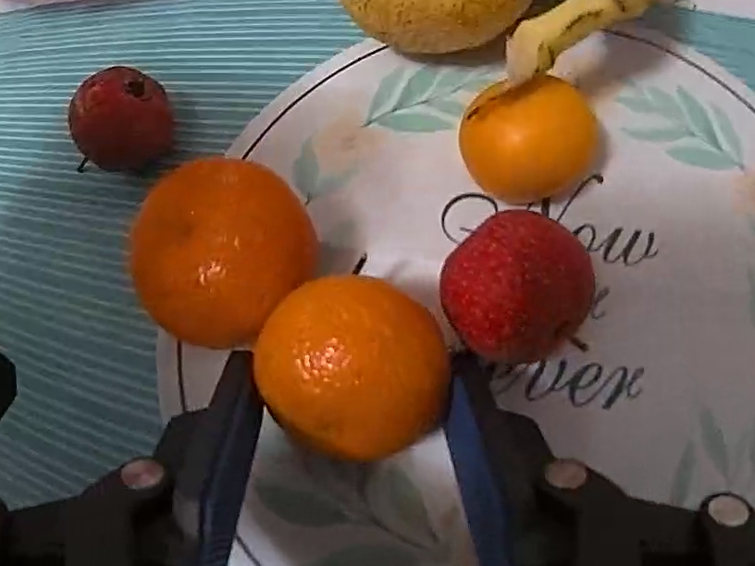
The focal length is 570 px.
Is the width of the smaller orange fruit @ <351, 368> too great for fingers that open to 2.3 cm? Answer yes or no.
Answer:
Yes
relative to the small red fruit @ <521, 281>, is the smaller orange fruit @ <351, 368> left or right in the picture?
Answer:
Left
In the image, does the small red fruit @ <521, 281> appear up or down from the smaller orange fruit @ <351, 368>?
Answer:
Up
